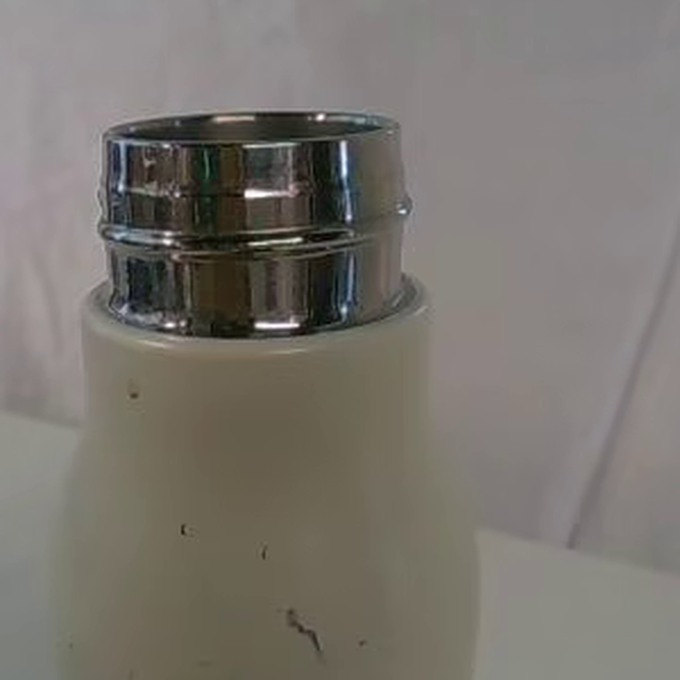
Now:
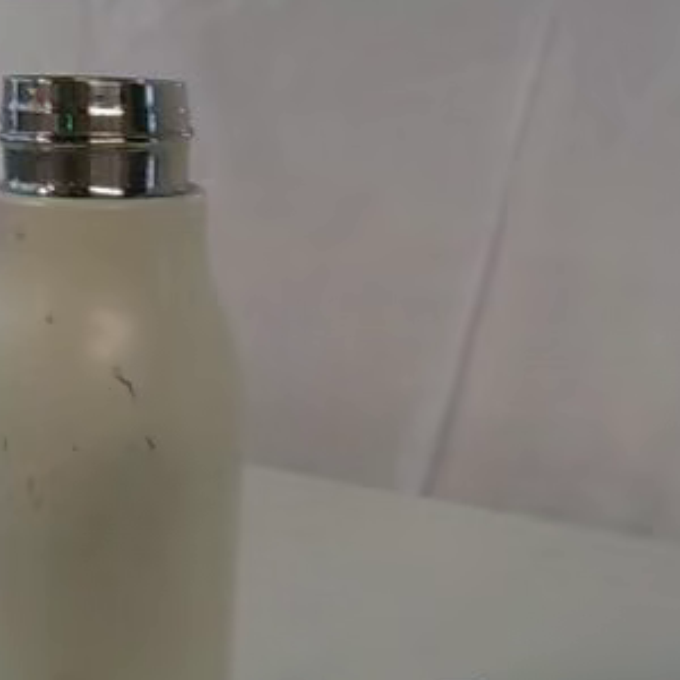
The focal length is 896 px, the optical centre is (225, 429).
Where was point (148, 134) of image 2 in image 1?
moved
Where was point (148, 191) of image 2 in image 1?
moved
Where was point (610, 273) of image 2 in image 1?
out of view
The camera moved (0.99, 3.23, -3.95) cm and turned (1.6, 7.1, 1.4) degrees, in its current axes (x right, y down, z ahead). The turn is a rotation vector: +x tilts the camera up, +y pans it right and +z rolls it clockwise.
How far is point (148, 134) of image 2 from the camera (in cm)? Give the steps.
In image 1: it moved, so can't triangulate
Depth ≈ 17.3 cm
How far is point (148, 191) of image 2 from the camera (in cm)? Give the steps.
In image 1: it moved, so can't triangulate
Depth ≈ 17.6 cm
